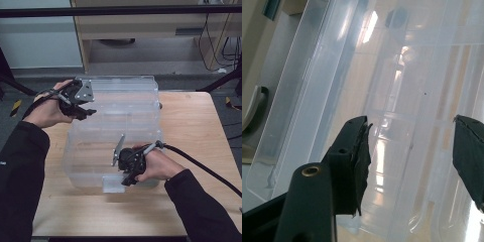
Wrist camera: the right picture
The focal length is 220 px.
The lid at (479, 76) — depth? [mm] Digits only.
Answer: 294
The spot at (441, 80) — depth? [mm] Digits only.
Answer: 329
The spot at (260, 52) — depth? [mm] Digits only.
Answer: 1266
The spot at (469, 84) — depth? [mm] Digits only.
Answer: 301
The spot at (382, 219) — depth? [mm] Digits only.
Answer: 335
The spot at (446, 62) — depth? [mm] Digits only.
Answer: 332
